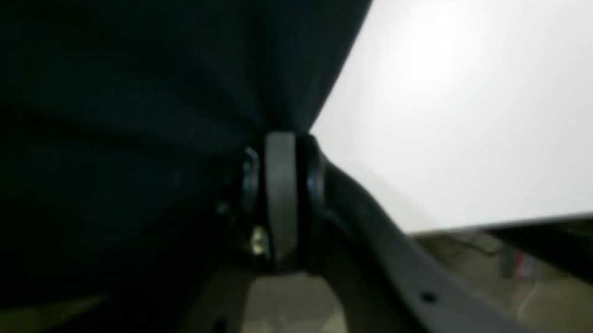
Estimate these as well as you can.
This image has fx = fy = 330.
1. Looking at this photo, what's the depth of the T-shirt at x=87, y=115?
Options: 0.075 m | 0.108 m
0.108 m
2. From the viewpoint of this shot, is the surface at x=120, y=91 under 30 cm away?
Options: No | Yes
Yes
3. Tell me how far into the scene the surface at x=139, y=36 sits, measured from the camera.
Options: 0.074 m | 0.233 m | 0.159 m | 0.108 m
0.108 m
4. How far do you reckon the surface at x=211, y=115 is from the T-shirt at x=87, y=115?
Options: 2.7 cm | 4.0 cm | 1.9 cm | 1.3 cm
4.0 cm
